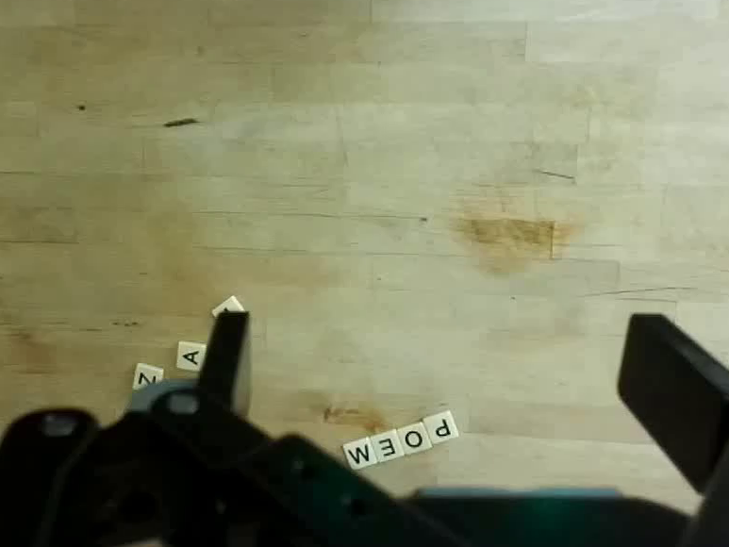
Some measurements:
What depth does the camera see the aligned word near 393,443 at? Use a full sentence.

The aligned word near 393,443 has a depth from the camera of 46.0cm.

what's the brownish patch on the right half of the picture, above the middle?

a stain on the wood

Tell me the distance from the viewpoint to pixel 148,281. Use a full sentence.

Judging by eye, pixel 148,281 is 45.4cm from the camera.

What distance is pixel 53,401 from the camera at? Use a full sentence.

Pixel 53,401 lies at roughly 47.5cm from the camera.

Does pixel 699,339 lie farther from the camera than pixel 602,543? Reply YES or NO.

YES.

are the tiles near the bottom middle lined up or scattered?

they're lined up side by side in a slightly tilted row.

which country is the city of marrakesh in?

marrakesh is in morocco.

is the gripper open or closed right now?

the gripper is open, with its two fingers spread wide apart.

